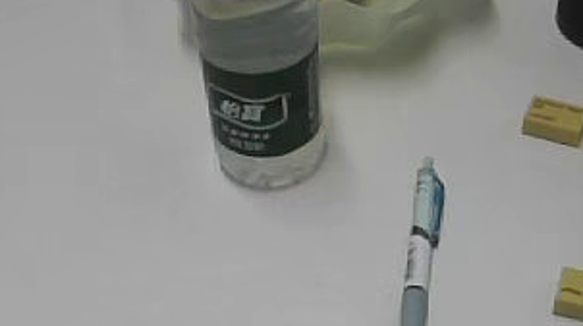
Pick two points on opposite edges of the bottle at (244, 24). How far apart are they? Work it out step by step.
Real size ≈ 5.6 cm
Edges: (196, 27), (318, 22)
Apparent size = √((318 − 196)² + (27 − 22)²) = 122 px
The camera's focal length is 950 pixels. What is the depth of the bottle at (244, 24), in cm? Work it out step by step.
Distance = focal length × real size ÷ apparent size = 950 × 5.6 ÷ 122 = 43.6 cm
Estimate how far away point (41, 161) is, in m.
0.525
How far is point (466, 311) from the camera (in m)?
0.448
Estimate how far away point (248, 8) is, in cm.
41.9
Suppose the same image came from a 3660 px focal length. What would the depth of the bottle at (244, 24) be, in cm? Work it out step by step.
Distance = focal length × real size ÷ apparent size = 3660 × 5.6 ÷ 122 = 168.0 cm
